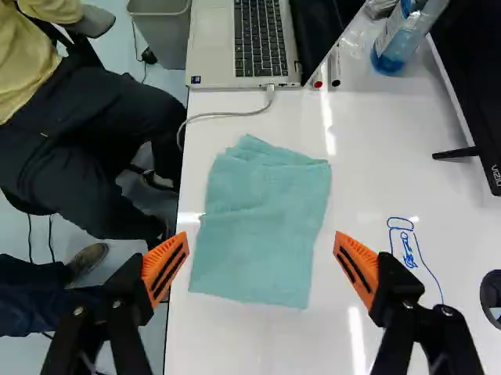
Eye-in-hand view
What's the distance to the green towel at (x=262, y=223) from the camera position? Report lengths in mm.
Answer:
263 millimetres
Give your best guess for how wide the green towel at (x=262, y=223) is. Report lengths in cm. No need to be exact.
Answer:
17 centimetres
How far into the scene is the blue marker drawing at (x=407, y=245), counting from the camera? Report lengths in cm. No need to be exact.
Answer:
29 centimetres
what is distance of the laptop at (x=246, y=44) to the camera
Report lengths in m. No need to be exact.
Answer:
0.38 metres
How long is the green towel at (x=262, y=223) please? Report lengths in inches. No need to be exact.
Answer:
9 inches
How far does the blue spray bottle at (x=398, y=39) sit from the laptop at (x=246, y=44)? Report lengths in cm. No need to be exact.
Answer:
28 centimetres
